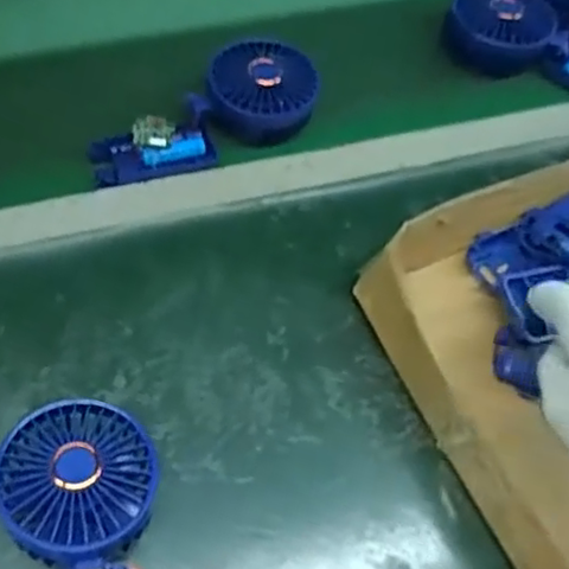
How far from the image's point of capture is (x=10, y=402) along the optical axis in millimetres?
439

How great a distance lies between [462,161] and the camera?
59.9 centimetres

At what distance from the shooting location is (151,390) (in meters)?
0.457

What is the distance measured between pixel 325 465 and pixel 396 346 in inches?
3.45

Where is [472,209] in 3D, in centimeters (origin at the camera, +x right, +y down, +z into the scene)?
(12.2, -5.2, 51.8)

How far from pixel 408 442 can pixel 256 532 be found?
0.114 meters

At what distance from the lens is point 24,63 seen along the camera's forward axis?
0.643 m

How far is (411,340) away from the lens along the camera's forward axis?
1.515ft

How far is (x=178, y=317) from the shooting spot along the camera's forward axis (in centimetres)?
48.2

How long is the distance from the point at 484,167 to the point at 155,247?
267 mm

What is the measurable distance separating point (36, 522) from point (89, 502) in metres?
0.029

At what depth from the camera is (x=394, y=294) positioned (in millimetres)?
470

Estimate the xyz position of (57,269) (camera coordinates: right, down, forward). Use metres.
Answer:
(-0.158, -0.010, 0.483)

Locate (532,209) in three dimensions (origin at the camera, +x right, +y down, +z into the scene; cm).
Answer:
(17.1, -5.5, 55.2)

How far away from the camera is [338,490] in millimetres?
459

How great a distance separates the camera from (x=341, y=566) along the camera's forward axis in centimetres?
43.2
